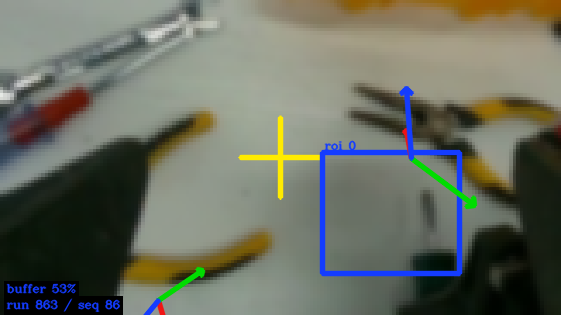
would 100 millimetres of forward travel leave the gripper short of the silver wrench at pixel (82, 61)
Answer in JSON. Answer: {"result": true}
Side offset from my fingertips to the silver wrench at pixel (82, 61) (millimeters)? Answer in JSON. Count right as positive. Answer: {"right_mm": -142}
